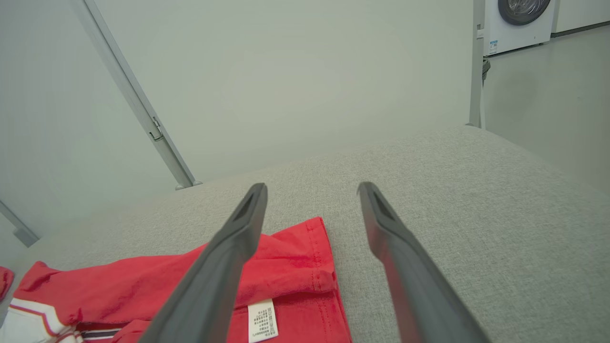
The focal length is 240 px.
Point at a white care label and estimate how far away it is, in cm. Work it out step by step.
Position in the image: (261, 311)
Edge pixels: (248, 323), (275, 318)
Size in the image = sqrt((275 - 248)^2 + (323 - 318)^2) = 27 px
True size: about 2.3 cm
Depth = focal length * true size / size in the image = 240 * 2.3 / 27 = 20.4 cm
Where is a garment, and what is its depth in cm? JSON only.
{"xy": [79, 305], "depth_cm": 22.2}
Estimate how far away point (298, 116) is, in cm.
67.8
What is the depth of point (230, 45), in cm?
60.1
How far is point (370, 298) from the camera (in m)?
0.187
